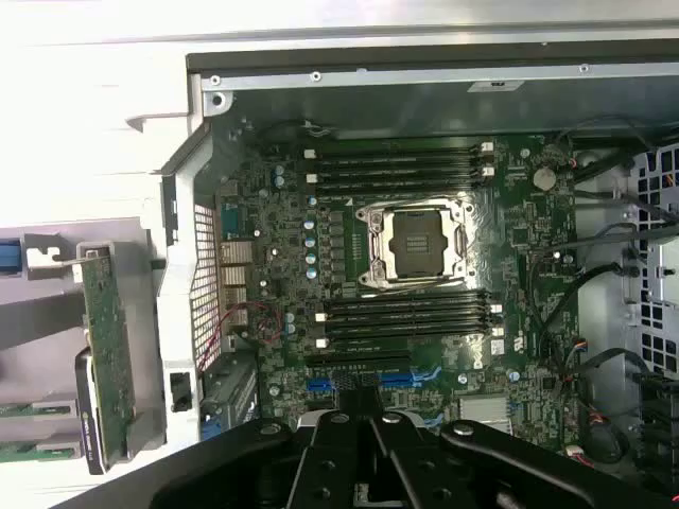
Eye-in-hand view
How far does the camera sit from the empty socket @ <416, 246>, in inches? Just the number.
14.1
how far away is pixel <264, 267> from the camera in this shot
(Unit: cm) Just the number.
35.8
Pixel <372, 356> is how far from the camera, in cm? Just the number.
36.3
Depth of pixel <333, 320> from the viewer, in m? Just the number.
0.358
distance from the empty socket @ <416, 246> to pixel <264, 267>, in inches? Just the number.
5.2
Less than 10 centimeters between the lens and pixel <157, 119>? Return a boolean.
false
